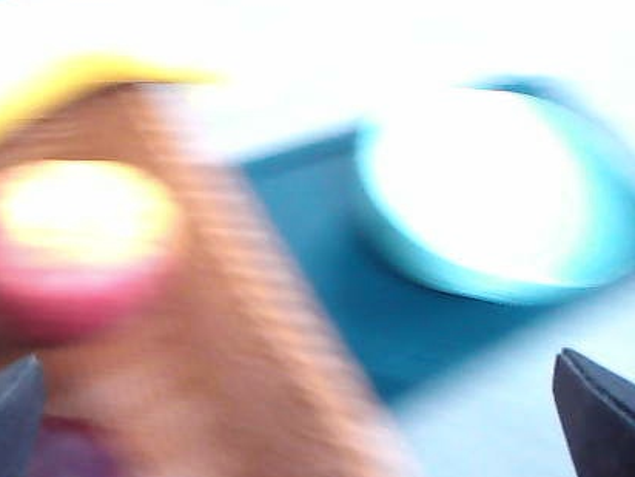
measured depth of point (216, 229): 291 mm.
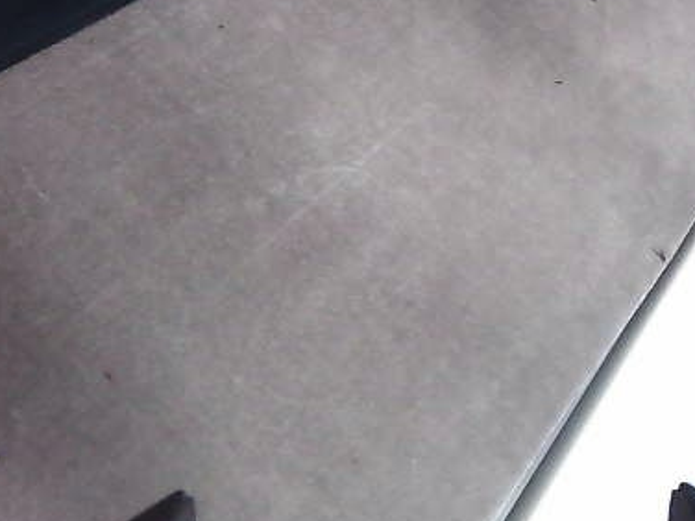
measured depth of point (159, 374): 307 mm.
